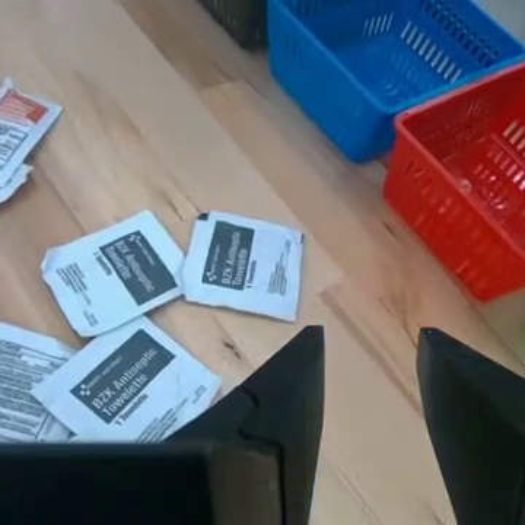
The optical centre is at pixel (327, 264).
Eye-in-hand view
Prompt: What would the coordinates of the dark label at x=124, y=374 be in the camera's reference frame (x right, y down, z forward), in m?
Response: (-0.082, 0.044, 0.191)

